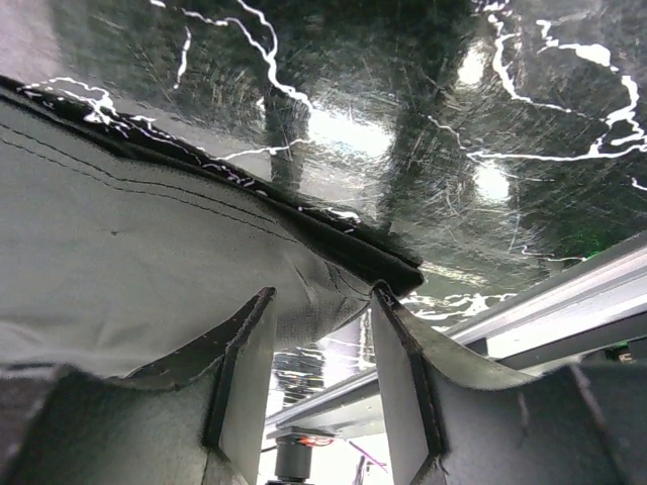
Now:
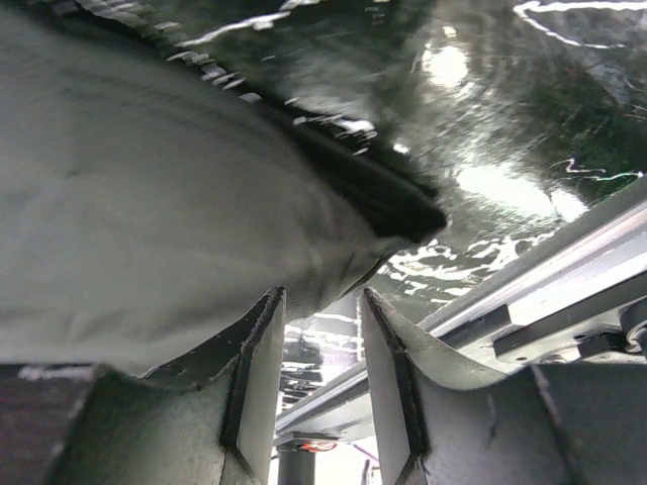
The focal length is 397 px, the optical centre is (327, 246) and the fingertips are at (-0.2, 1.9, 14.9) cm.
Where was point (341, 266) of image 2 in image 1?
[335, 306]
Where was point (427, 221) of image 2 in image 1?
[406, 279]
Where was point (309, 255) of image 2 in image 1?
[308, 297]
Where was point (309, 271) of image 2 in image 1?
[307, 308]
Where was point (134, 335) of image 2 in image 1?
[154, 346]
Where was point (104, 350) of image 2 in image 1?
[128, 356]
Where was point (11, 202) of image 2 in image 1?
[64, 246]
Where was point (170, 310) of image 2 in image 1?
[185, 328]
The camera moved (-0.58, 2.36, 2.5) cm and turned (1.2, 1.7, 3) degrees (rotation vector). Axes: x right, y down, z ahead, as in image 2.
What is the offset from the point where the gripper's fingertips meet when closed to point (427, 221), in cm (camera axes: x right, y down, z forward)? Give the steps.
Match in image 1: (406, 279)
Lens distortion: small
With the camera's turn undone = (406, 279) rotated by (-1.2, -1.7, -3) degrees = (396, 283)
Disparity in y = 283 - 221 = 62 px
Pixels from centre = 283 - 246 = 37 px
Depth = (focal length * move down - pixels from centre * move ahead) / disparity = (397 * 2.36 - 37 * 2.5) / 62 = (936.92 - 92.5) / 62 = 844.42 / 62 = 13.6 cm
Right of the camera = (x - centre x) * depth / focal length = (427 - 327) * 13.6 / 397 = 3.4 cm
Down from the camera = (y - centre y) * depth / focal length = (221 - 246) * 13.6 / 397 = -0.9 cm
From the fingertips = (right, down, depth) - fingertips = (3.4, -0.9, 13.6) - (-0.2, 1.9, 14.9) = (3.6, -2.8, -1.3) cm
Between the fingers? no
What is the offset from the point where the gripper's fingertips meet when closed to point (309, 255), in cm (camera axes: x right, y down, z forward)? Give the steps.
Match in image 1: (308, 297)
Lens distortion: small
With the camera's turn undone = (308, 297) rotated by (-1.2, -1.7, -3) degrees = (299, 307)
Disparity in y = 307 - 255 = 52 px
Pixels from centre = 307 - 246 = 61 px
Depth = (focal length * move down - pixels from centre * move ahead) / disparity = (397 * 2.36 - 61 * 2.5) / 52 = (936.92 - 152.5) / 52 = 784.42 / 52 = 15.1 cm
Right of the camera = (x - centre x) * depth / focal length = (309 - 327) * 15.1 / 397 = -0.7 cm
Down from the camera = (y - centre y) * depth / focal length = (255 - 246) * 15.1 / 397 = 0.3 cm
From the fingertips = (right, down, depth) - fingertips = (-0.7, 0.3, 15.1) - (-0.2, 1.9, 14.9) = (-0.5, -1.6, 0.2) cm
Between the fingers? maybe
